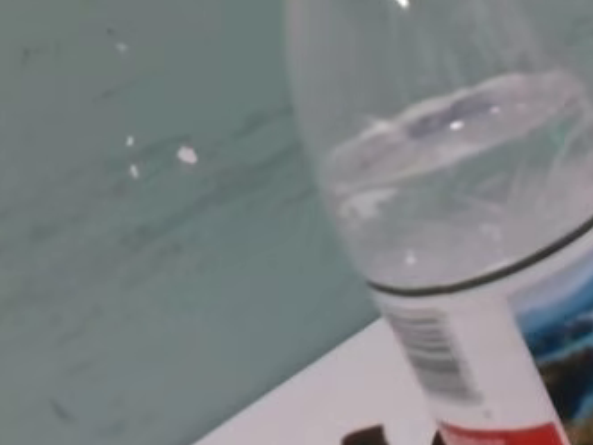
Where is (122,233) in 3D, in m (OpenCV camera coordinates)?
(-0.080, 0.005, 0.500)

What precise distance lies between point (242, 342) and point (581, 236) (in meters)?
0.328

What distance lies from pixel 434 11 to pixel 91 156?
0.301m

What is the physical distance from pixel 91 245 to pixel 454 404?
0.286m

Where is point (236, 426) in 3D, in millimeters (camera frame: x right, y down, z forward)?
(-28, 97, 515)

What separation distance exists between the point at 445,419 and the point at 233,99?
0.300 metres

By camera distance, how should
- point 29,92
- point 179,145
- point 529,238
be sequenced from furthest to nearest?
point 179,145 → point 29,92 → point 529,238

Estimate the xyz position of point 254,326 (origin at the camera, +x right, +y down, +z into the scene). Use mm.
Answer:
(-21, 51, 533)

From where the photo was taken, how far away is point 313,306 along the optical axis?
1.796 ft

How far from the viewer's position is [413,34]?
215mm

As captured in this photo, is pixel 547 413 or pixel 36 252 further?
pixel 36 252

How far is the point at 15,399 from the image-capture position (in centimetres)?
48.4

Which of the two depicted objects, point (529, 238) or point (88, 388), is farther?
point (88, 388)

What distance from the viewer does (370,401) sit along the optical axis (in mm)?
479

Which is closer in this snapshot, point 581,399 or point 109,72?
point 581,399

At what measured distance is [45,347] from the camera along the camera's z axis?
0.488 meters

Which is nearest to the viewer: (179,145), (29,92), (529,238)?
(529,238)

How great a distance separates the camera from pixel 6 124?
0.473 m

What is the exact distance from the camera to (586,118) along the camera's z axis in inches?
8.87

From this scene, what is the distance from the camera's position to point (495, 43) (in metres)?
0.218

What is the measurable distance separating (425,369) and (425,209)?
0.042 m

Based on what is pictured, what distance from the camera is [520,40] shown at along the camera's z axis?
222 mm
